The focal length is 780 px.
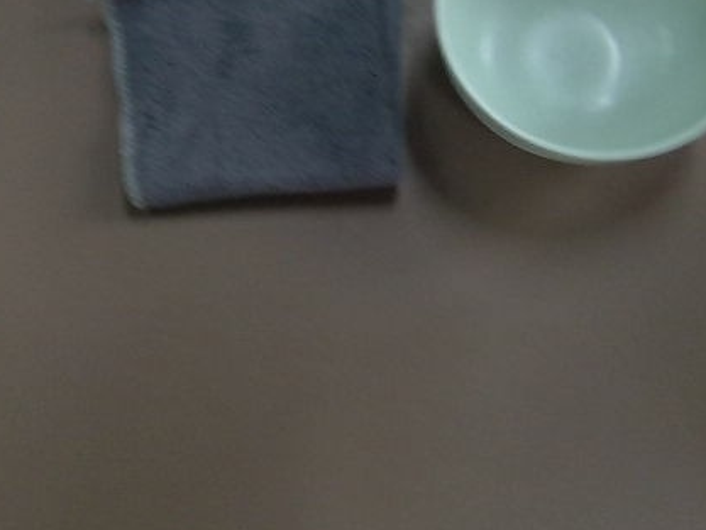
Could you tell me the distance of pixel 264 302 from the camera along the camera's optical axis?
347 mm

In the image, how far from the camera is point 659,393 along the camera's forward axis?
1.126 feet

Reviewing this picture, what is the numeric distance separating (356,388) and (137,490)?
0.100 m

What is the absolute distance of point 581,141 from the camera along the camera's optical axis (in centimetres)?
33.5

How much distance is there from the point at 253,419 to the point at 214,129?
0.128 meters

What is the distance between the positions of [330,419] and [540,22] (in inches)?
7.95

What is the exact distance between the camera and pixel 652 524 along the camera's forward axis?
335mm

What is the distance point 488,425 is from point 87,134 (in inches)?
8.74

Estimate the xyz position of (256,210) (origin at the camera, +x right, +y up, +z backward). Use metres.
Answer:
(-0.044, 0.025, -0.353)

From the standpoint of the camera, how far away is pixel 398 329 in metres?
0.346

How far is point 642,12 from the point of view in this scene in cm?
35.0

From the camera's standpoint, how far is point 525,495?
0.337 m

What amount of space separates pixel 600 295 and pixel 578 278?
0.47 inches

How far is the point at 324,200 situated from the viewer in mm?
354

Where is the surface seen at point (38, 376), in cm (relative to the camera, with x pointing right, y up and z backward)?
(-13.5, -4.8, -34.1)

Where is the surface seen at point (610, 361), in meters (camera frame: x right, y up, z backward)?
(0.112, -0.042, -0.345)

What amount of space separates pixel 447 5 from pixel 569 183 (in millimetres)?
101

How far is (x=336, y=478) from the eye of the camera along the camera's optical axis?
1.104 ft
